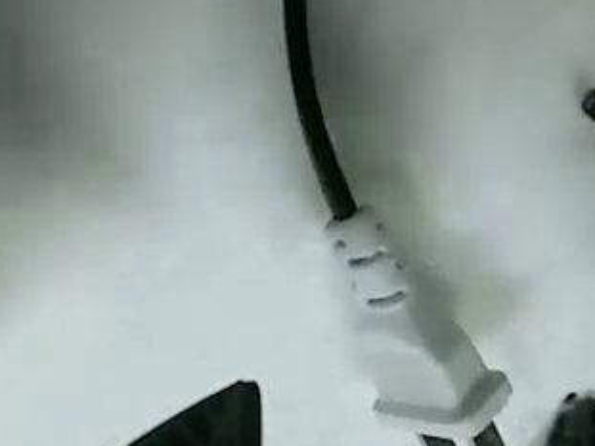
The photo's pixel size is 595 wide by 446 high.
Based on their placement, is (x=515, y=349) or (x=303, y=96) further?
(x=515, y=349)

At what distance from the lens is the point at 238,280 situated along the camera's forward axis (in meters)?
0.147

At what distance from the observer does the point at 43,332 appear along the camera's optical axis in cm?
14.6

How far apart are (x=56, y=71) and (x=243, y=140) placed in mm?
30

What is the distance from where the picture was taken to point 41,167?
136 mm

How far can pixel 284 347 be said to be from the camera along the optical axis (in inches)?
6.03

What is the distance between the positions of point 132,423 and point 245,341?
0.026m

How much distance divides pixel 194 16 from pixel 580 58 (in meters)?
0.061

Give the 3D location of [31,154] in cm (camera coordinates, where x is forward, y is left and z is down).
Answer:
(13.5, 4.1, -1.1)

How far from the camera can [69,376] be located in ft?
0.493

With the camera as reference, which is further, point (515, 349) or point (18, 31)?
point (515, 349)

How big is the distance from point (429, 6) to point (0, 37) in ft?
0.208

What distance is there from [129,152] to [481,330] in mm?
70

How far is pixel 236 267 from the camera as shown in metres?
0.146

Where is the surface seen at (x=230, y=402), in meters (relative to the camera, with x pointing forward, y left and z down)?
(0.126, 0.010, 0.026)

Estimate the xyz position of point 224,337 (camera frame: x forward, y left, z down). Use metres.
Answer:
(0.151, 0.013, 0.020)

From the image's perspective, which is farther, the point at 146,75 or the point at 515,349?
the point at 515,349

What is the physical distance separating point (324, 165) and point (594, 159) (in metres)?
0.046

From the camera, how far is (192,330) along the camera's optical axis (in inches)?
5.90

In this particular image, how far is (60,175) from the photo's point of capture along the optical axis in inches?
5.39

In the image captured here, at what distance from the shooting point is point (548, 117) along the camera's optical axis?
0.144m
